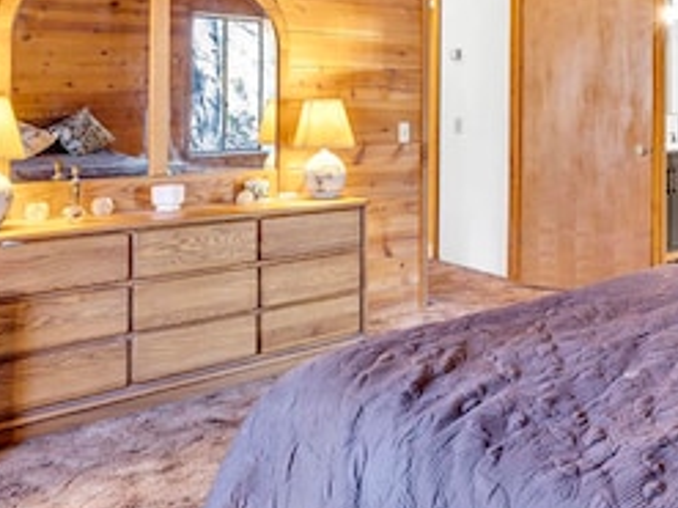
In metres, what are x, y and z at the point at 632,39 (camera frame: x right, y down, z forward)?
(1.76, -1.27, 4.31)

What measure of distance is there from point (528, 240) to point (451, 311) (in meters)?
0.84

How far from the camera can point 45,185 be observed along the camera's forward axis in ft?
11.4

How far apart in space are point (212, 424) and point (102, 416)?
43 centimetres

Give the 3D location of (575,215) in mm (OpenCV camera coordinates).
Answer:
(1504, -249, 4771)

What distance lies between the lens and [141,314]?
3310 millimetres

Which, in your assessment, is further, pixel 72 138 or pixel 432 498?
pixel 72 138

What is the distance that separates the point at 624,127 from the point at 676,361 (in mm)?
3209

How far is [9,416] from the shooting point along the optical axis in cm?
311

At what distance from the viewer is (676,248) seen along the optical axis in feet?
17.4

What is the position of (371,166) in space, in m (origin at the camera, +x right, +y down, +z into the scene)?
(0.20, -0.51, 4.39)

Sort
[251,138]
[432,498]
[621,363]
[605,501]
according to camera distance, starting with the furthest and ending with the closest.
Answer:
[251,138]
[621,363]
[432,498]
[605,501]

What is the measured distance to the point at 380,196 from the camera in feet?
14.6

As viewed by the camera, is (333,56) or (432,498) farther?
(333,56)

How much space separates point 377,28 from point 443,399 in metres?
3.21

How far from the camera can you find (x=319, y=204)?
3735mm

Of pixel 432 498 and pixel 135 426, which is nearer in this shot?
pixel 432 498

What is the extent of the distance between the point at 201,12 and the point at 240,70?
0.33m

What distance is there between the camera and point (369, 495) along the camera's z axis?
138 cm

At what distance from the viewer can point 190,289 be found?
11.2ft

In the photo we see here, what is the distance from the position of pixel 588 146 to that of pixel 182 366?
107 inches

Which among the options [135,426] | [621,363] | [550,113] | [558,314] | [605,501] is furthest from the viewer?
[550,113]

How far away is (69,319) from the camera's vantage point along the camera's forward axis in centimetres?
317
